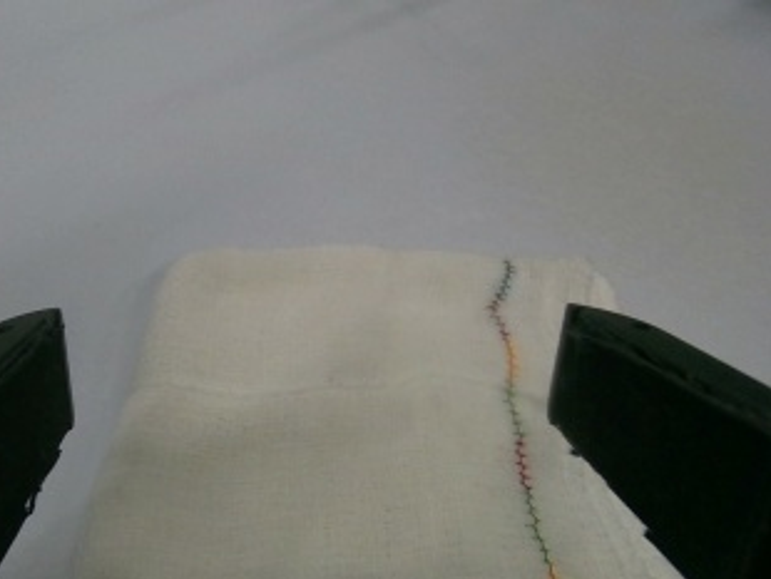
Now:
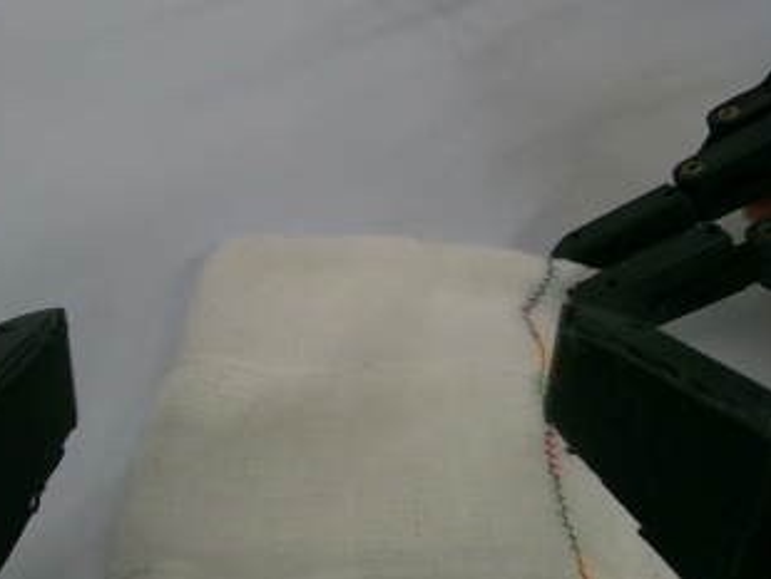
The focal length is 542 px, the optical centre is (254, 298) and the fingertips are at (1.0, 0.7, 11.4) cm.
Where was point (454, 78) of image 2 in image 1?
[423, 79]
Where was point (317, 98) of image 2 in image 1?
[284, 100]
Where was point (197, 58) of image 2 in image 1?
[165, 59]
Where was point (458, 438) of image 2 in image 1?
[427, 454]
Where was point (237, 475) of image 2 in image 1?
[201, 503]
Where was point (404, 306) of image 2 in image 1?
[370, 318]
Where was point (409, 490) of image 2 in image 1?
[377, 510]
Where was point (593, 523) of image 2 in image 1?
[564, 534]
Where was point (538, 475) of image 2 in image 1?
[509, 488]
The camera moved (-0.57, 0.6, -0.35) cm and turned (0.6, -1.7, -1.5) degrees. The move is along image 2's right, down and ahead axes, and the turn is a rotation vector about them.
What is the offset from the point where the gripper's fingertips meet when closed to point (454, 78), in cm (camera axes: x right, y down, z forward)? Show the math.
Same point in image 1: (423, 79)
Lens distortion: small
With the camera's turn undone = (423, 79) rotated by (-0.6, 1.7, 1.5) degrees = (446, 88)
Disparity in y = 88 − 78 = 10 px
Pixels from centre = 88 − 298 = -210 px
Depth = (focal length × move down − pixels from centre × move ahead) ÷ disparity = (542 × 0.6 − (-210) × (-0.35)) ÷ 10 = (325.2 − 73.5) ÷ 10 = 251.7 ÷ 10 = 25.2 cm
Right of the camera = (x − centre x) × depth ÷ focal length = (454 − 254) × 25.2 ÷ 542 = 9.3 cm
Down from the camera = (y − centre y) × depth ÷ focal length = (78 − 298) × 25.2 ÷ 542 = -10.2 cm
From the fingertips = (right, down, depth) − fingertips = (9.3, -10.2, 25.2) − (1.0, 0.7, 11.4) = (8.3, -10.9, 13.8) cm
Between the fingers? no
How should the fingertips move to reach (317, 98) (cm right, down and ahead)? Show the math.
Same point in image 1: (284, 100)
Lens distortion: small
With the camera's turn undone = (284, 100) rotated by (-0.6, 1.7, 1.5) degrees = (305, 107)
Disparity in x = 305 − 317 = -12 px
Pixels from centre = 305 − 254 = 51 px
Depth = (focal length × move right − pixels from centre × move ahead) ÷ disparity = (542 × (-0.57) − 51 × (-0.35)) ÷ (-12) = (-308.94 − (-17.85)) ÷ (-12) = -291.09 ÷ (-12) = 24.3 cm
Right of the camera = (x − centre x) × depth ÷ focal length = (317 − 254) × 24.3 ÷ 542 = 2.8 cm
Down from the camera = (y − centre y) × depth ÷ focal length = (98 − 298) × 24.3 ÷ 542 = -9.0 cm
From the fingertips = (right, down, depth) − fingertips = (2.8, -9.0, 24.3) − (1.0, 0.7, 11.4) = (1.8, -9.7, 12.9) cm
Between the fingers? no
